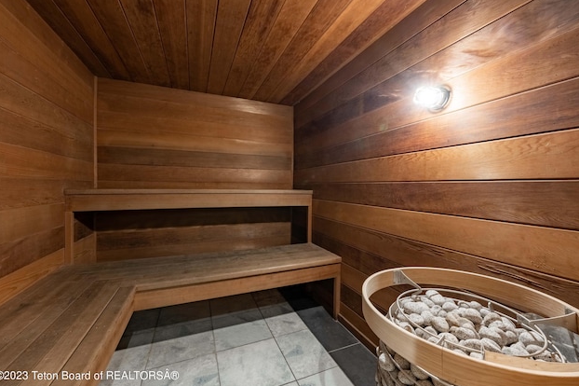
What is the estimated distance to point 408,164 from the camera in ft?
4.07

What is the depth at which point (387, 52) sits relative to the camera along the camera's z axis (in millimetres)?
1360

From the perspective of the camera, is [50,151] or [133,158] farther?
[133,158]

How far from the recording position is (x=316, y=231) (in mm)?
2181

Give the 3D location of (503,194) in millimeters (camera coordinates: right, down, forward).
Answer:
(803, 6, 863)

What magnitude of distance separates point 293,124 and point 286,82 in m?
0.59

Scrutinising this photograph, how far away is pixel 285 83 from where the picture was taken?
6.63ft

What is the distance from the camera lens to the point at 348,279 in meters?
1.73

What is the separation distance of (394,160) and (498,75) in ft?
1.81

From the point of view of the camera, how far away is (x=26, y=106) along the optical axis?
114cm

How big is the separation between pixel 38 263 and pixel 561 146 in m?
2.34

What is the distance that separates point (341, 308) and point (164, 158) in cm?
198

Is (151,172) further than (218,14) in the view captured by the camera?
Yes

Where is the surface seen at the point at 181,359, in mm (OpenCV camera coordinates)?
(-672, 1041, 1454)

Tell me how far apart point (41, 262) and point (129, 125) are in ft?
3.93

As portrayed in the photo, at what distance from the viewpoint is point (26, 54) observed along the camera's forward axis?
114 cm

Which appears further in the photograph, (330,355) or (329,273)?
(329,273)

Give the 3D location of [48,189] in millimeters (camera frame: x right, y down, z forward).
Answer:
(-1355, -18, 1326)

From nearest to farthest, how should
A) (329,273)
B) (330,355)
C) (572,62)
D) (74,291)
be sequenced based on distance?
1. (572,62)
2. (74,291)
3. (330,355)
4. (329,273)

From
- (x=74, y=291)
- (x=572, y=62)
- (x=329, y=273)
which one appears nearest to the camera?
(x=572, y=62)

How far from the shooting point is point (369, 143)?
1.51m

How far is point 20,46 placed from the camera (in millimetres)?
1108

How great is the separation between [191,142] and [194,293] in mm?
1353
